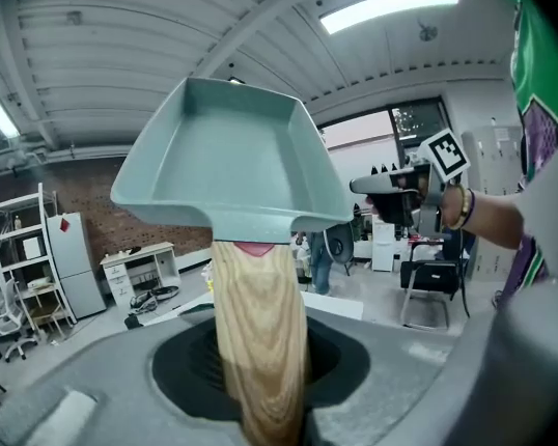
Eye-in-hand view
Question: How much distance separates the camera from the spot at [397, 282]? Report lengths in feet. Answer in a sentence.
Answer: The range from the camera to the spot at [397, 282] is 5.7 ft.

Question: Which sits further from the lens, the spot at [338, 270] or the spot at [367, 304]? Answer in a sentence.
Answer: Of the spot at [367, 304] and the spot at [338, 270], the camera is farther from the spot at [338, 270].

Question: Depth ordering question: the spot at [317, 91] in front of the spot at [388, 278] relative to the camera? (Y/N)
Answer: N

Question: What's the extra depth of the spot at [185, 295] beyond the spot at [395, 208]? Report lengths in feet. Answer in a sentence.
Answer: In this image, the spot at [185, 295] is behind the spot at [395, 208] by roughly 5.9 ft.

